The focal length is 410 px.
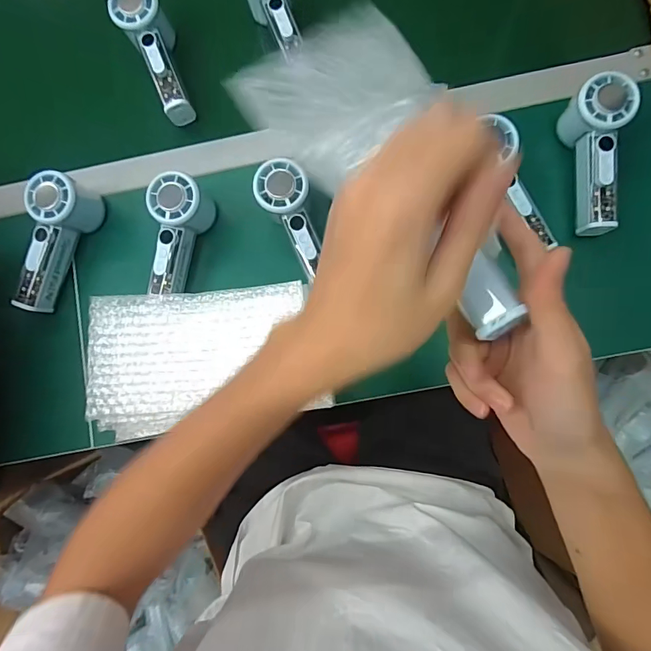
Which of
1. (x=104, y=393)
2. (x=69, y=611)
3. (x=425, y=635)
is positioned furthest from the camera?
(x=104, y=393)

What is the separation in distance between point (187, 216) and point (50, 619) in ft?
1.138

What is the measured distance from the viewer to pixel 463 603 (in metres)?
0.299

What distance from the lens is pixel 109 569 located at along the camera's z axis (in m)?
0.273

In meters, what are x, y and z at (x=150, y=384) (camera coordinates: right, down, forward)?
(-0.175, 0.059, 0.416)

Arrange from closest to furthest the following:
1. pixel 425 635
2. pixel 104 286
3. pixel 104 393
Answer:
pixel 425 635
pixel 104 393
pixel 104 286

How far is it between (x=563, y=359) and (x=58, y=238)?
50.8 centimetres

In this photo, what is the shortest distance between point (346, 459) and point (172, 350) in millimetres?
301

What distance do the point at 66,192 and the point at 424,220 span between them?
43.6 cm

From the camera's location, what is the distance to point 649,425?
760 millimetres

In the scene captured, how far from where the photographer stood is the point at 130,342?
0.419 metres

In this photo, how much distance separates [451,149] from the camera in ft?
0.521

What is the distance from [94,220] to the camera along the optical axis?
0.498m

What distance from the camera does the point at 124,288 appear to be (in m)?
0.553

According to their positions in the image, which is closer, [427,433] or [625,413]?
[427,433]

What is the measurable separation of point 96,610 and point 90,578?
0.026 metres

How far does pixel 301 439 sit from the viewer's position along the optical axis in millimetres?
577

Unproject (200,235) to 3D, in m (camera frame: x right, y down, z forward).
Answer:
(-0.145, -0.106, 0.480)

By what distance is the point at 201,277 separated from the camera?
0.498 metres

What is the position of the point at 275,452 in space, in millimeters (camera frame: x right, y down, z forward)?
(-67, 174, 566)

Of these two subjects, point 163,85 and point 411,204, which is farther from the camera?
point 163,85

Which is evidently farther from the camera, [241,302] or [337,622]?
[241,302]

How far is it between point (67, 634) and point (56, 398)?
378mm
